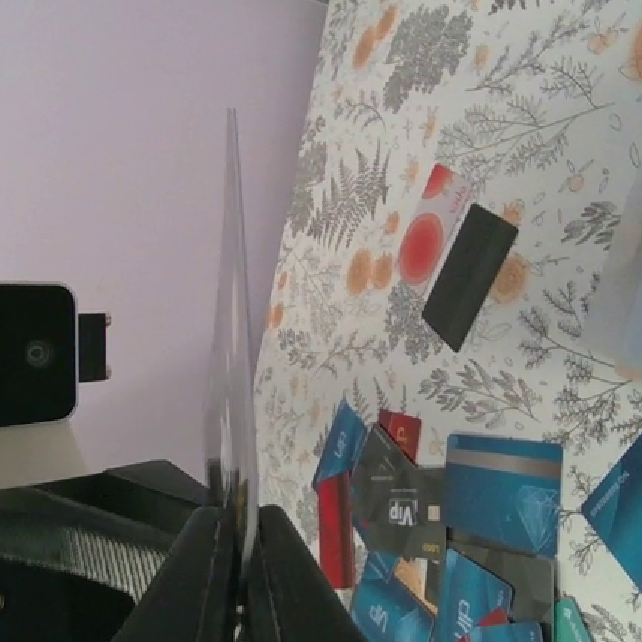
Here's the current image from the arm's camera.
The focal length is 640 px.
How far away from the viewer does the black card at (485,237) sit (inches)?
About 15.7 in

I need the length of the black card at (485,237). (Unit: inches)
About 3.3 in

